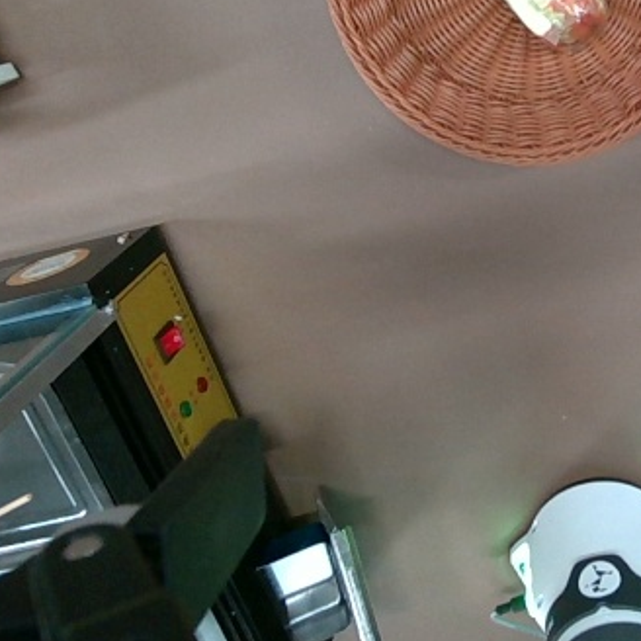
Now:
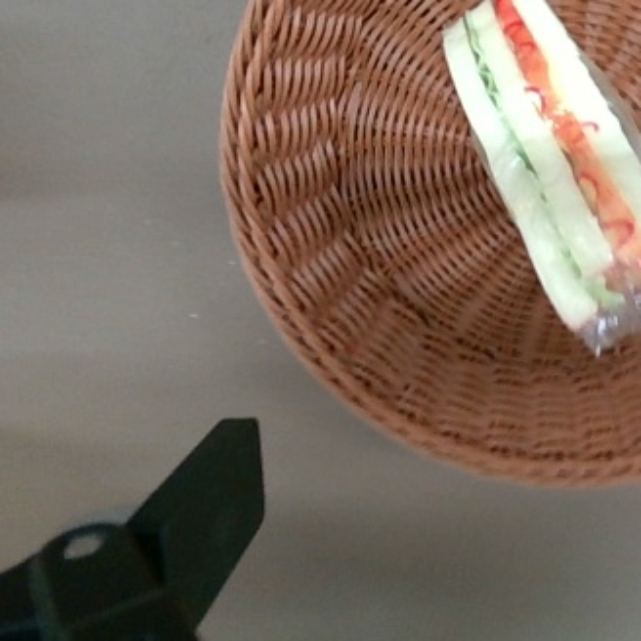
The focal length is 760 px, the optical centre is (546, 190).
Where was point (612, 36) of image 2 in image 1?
out of view
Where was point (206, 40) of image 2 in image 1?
out of view
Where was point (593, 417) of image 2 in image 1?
[577, 120]
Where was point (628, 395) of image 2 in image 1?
[596, 104]
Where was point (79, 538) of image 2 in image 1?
on the gripper
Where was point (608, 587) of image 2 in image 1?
[616, 238]
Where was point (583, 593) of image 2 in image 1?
[601, 245]
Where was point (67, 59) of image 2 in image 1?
out of view
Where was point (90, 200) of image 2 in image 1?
[250, 63]
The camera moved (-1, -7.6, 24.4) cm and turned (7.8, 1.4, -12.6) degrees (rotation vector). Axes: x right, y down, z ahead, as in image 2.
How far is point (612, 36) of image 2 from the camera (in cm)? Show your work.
Same point in image 1: out of view, so can't triangulate
Depth: about 34.1 cm
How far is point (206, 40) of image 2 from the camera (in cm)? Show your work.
Same point in image 1: out of view, so can't triangulate
Depth: about 35.9 cm
